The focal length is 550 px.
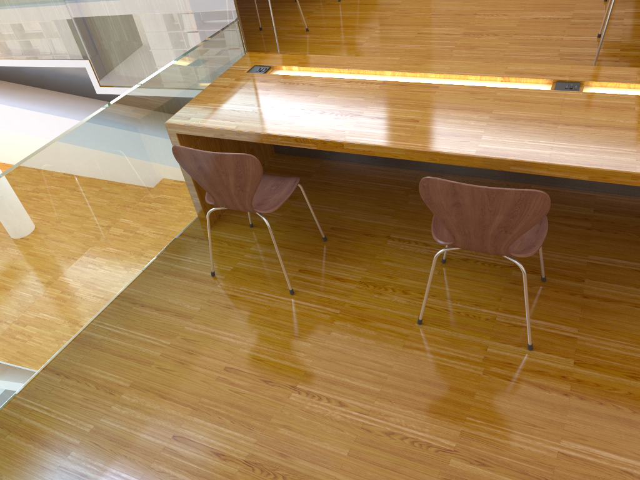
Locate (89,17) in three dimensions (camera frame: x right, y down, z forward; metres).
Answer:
(-1.31, -1.27, 3.16)

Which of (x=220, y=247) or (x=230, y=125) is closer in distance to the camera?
(x=230, y=125)

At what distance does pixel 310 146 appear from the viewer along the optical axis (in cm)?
219

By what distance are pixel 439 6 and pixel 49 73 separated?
2731mm

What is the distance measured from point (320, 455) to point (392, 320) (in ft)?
2.01

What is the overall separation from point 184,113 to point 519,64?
149 cm

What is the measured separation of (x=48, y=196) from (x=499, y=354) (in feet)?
5.85

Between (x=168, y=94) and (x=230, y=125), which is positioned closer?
(x=230, y=125)

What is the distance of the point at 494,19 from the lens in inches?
134

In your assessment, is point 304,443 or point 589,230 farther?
point 589,230

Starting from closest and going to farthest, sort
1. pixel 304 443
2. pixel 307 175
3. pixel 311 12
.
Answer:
pixel 304 443
pixel 307 175
pixel 311 12

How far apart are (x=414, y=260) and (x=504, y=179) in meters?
0.72

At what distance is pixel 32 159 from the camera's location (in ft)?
6.62

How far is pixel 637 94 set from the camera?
2.11m

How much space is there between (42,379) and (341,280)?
127 centimetres

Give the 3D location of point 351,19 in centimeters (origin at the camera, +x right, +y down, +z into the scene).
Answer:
(21, -150, 376)

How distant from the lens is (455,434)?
5.89 feet

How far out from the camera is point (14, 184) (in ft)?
6.48

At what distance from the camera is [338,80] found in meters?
2.52

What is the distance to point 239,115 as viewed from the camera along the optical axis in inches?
94.4

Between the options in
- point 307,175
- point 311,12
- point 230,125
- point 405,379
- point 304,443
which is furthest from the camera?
point 311,12

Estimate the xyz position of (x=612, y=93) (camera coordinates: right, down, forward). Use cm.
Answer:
(113, -57, 214)

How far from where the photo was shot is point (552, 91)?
2.18 m
